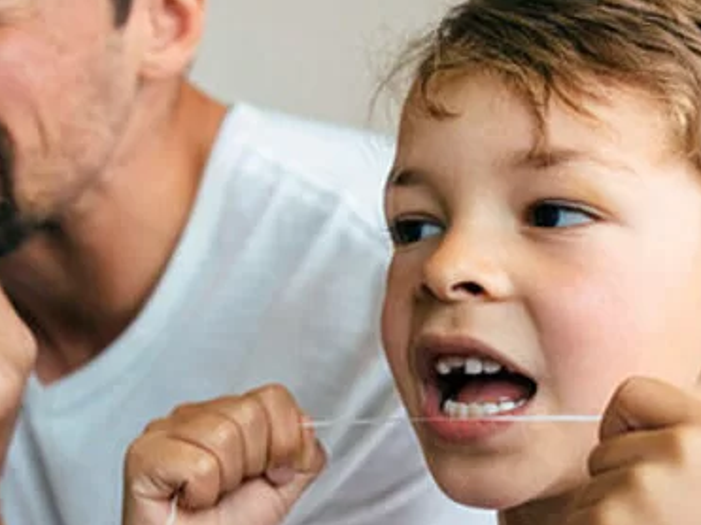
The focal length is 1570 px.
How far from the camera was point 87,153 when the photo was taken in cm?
102

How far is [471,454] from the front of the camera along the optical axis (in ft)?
2.17

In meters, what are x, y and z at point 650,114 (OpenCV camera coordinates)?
(0.12, -0.06, 0.65)

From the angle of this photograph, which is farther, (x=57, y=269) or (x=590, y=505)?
(x=57, y=269)

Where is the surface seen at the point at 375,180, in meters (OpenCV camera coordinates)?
(0.02, -0.05, 0.99)

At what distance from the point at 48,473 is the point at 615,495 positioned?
1.74 ft

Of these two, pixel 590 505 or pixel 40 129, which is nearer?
pixel 590 505

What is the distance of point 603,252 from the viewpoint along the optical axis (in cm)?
64

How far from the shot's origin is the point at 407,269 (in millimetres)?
695

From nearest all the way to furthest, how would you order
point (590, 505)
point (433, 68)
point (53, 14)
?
point (590, 505) → point (433, 68) → point (53, 14)

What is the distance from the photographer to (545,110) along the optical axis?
65 centimetres

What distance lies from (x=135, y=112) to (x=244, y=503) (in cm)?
35

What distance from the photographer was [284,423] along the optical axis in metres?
0.77

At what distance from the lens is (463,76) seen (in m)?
0.68

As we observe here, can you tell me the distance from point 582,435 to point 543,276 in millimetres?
68

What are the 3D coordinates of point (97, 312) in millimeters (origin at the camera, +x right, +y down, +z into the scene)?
(-170, 34, 1053)

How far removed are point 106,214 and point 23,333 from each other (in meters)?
0.17

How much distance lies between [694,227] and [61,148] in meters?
0.48

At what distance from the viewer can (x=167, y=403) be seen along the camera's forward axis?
0.99 metres

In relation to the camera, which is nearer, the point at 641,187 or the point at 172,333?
the point at 641,187

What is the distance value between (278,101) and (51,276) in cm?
19

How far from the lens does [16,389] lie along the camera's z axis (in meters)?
0.88

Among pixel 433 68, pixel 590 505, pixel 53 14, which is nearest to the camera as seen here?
pixel 590 505
